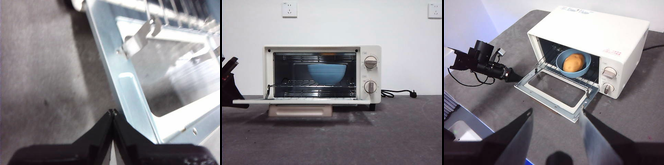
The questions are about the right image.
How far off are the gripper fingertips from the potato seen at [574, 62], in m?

Estimated at 0.394 meters.

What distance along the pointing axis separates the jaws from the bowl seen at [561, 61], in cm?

About 43.1 centimeters along the axis.

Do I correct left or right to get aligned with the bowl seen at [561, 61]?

Right, I think.

